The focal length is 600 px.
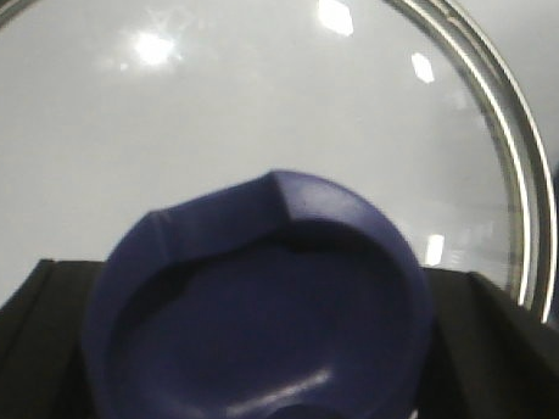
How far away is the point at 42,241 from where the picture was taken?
26.8 centimetres

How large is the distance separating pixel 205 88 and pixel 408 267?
210mm

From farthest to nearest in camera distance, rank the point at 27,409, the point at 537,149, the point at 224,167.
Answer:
the point at 224,167, the point at 537,149, the point at 27,409

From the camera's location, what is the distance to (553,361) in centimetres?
8.3

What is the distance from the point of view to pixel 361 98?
28.5cm

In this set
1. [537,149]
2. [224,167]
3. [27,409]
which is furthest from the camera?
[224,167]

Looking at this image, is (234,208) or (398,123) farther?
(398,123)

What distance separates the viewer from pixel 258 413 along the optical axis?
3.48 inches

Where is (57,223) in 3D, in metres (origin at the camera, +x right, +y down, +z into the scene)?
(-0.101, 0.006, 0.270)

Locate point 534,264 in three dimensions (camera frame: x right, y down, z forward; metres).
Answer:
(0.076, 0.016, 0.184)

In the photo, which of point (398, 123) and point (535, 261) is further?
point (398, 123)

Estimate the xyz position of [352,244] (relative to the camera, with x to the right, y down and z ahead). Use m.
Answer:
(0.010, 0.005, 0.085)

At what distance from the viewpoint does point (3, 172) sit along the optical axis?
0.259m

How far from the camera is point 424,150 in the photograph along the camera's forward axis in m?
0.285

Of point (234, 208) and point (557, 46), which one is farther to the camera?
point (557, 46)

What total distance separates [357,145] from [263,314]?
208 millimetres

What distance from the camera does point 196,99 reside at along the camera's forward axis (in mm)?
279

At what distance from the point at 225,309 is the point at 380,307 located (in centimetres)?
2.3

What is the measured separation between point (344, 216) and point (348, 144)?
0.690 feet

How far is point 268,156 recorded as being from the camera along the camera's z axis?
28.7cm

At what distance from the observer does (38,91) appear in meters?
0.255

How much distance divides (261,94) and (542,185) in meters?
0.142

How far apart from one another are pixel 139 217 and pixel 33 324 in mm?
196
